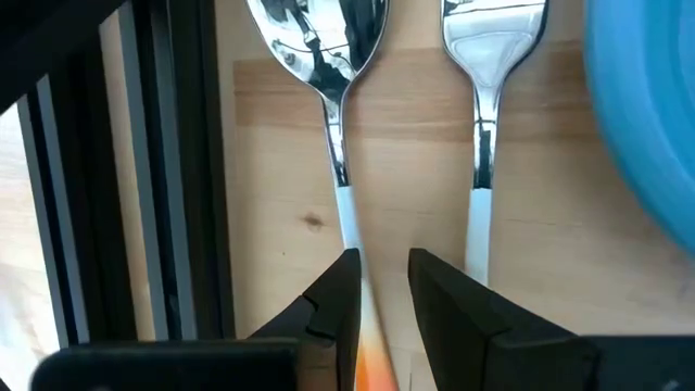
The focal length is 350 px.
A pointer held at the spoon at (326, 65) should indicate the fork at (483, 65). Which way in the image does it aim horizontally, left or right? right
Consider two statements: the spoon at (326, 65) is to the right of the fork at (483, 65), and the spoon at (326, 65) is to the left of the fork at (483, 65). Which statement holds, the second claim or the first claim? the second claim
